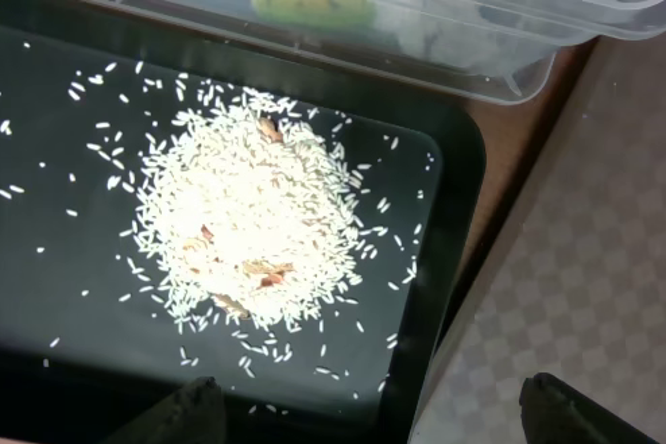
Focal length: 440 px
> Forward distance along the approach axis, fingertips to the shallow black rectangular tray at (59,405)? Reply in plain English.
Looking down the gripper's axis, the fingertips are behind the shallow black rectangular tray at (59,405) by 9.0 centimeters.
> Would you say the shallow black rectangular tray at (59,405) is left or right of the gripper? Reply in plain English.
To reach the shallow black rectangular tray at (59,405), the hand has to go left.
